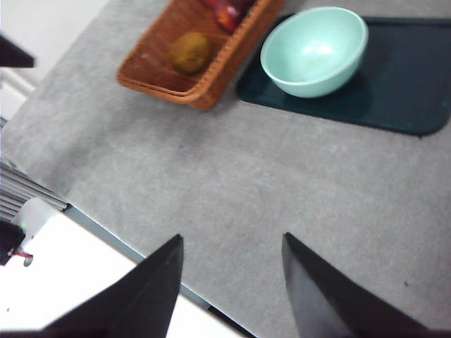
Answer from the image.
The brown fruit: how wide?
approximately 0.069 metres

Do you think the plate or the brown fruit is closer to the camera?
the plate

Jaw opening for the bowl?
approximately 0.119 metres

Give me the depth of the bowl.
approximately 0.425 metres

